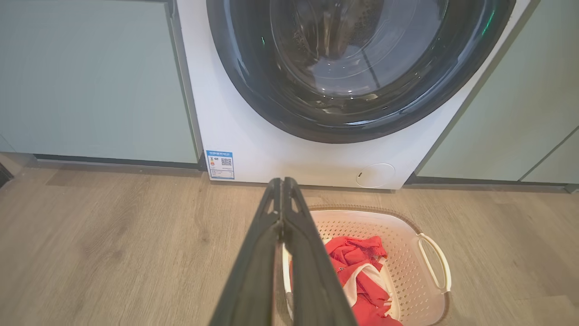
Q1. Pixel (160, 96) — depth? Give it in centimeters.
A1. 46.9 centimeters.

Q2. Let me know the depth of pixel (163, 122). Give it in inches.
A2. 20.4 inches.

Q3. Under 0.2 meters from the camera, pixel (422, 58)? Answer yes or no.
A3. No.

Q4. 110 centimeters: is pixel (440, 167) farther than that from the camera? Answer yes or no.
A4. No.

